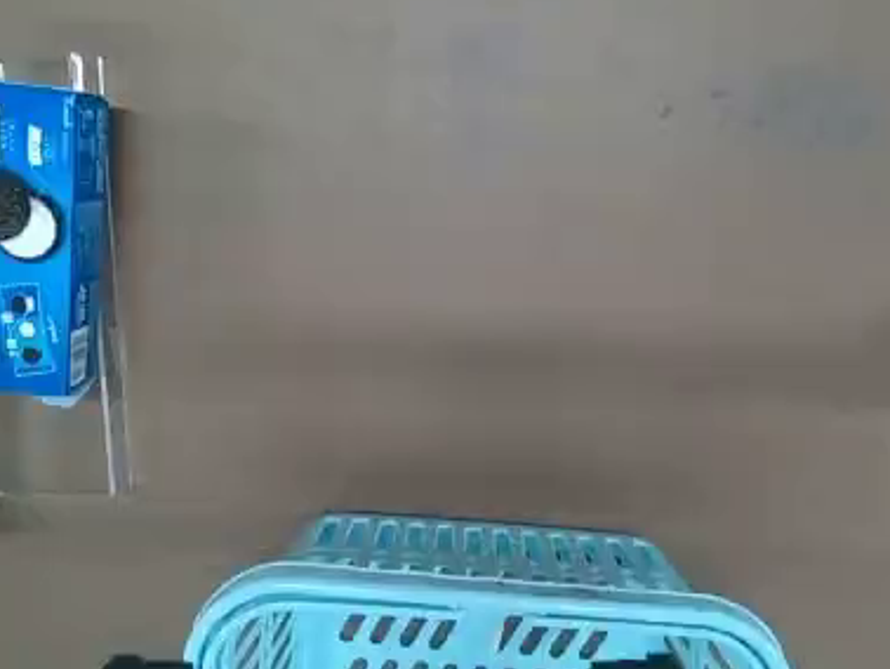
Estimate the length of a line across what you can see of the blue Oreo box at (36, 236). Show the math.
Physical size ≈ 17.3 cm
Edges: (34, 394), (39, 88)
Size in the image = √((39 - 34)² + (394 - 88)²) = 306 px
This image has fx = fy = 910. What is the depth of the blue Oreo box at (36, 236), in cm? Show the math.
Distance = focal length · physical size / size in the image = 910 · 17.3 / 306 = 51.4 cm
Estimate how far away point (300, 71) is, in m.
0.570
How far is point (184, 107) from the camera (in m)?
0.576
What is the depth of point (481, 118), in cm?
57.6
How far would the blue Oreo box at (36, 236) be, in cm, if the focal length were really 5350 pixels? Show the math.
Distance = focal length · physical size / size in the image = 5350 · 17.3 / 306 = 302.5 cm
